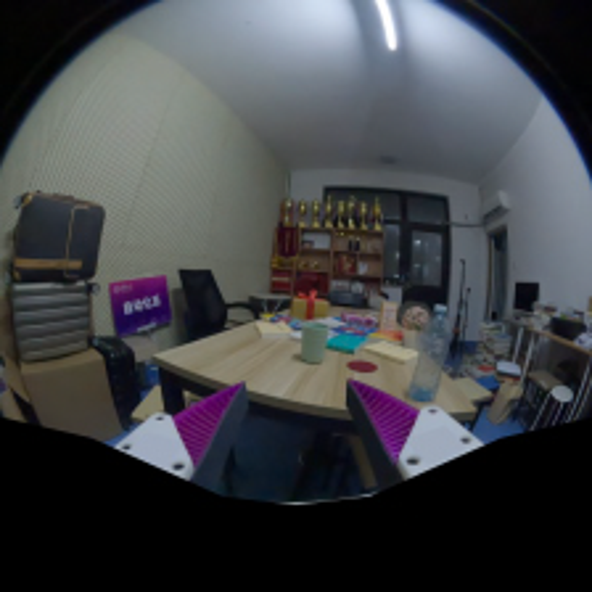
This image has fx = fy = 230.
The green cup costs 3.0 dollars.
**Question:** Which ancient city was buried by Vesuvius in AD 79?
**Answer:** Pompeii

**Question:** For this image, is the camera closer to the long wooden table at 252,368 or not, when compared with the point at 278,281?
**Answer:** Yep.

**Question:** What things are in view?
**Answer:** Table, cup, bottle, suitcases, chair, trophies, shelves

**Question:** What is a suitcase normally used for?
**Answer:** It is used to carry clothes and belongings when travelling.

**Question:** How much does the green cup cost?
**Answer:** 3.0 dollars

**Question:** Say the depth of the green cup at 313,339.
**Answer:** 64.8 centimeters.

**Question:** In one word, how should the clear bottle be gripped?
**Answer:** Gently

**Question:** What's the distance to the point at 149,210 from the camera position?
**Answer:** 149.6 centimeters.

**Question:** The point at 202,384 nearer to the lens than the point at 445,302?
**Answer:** Yep.

